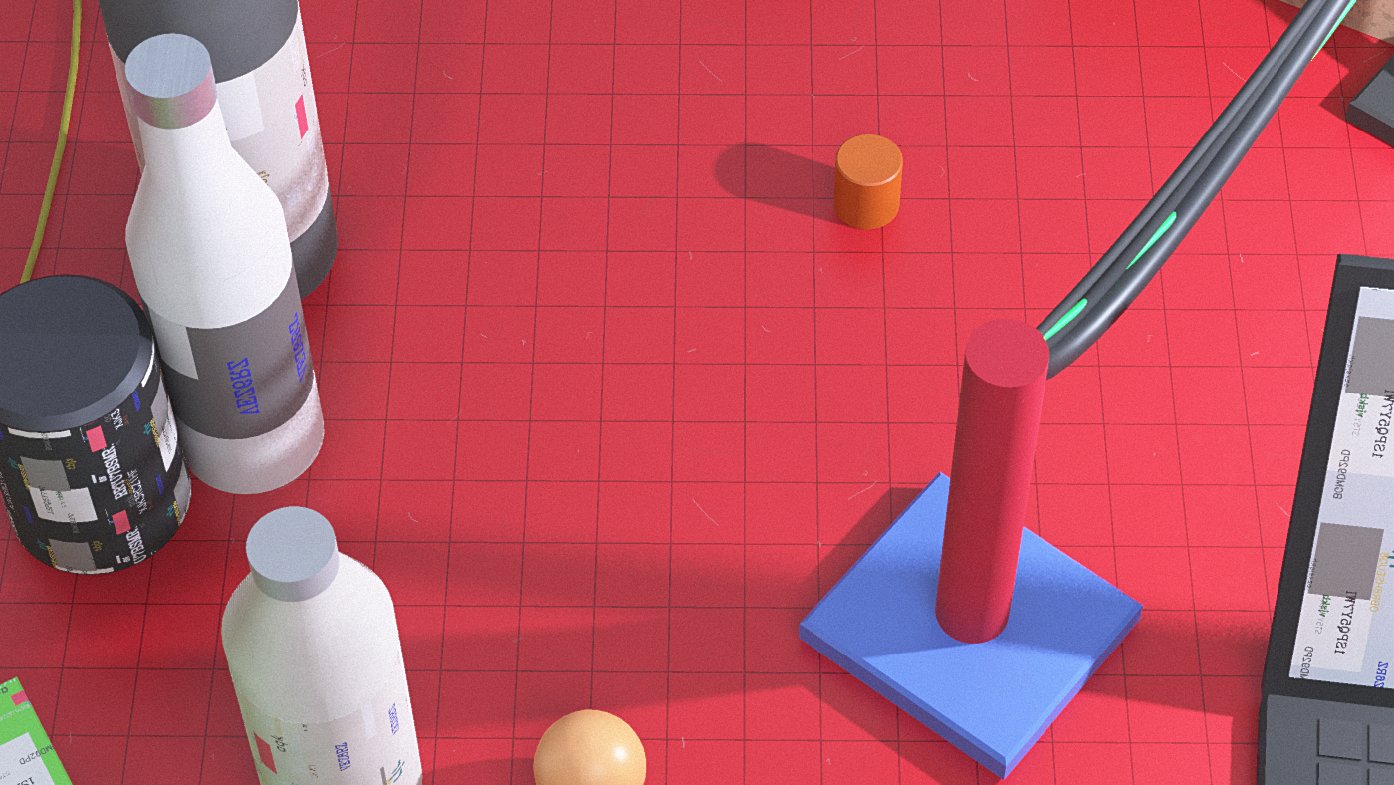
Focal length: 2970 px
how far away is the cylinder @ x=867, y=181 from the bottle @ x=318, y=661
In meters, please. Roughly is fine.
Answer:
It's about 0.4 m.
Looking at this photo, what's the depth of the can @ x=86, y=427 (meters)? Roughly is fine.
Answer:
The can @ x=86, y=427 sits about 1.1 m away.
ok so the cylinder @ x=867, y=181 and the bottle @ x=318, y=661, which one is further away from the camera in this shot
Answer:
I think the cylinder.
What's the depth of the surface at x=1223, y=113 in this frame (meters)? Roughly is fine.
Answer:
1.1 m, roughly.
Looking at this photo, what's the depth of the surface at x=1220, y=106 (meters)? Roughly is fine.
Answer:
Depth: 1.3 m.
